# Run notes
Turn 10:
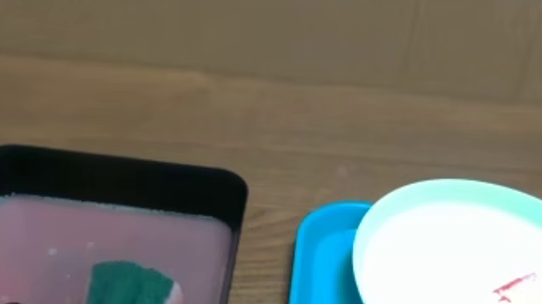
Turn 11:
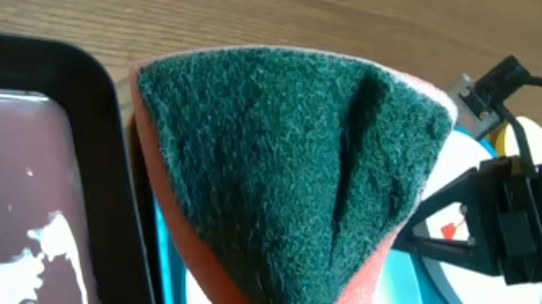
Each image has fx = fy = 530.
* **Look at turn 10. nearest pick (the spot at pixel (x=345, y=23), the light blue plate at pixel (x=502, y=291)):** light blue plate at pixel (x=502, y=291)
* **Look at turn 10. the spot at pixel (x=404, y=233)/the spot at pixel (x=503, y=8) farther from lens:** spot at pixel (x=503, y=8)
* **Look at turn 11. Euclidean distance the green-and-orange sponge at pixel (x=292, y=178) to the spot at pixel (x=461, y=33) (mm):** 626
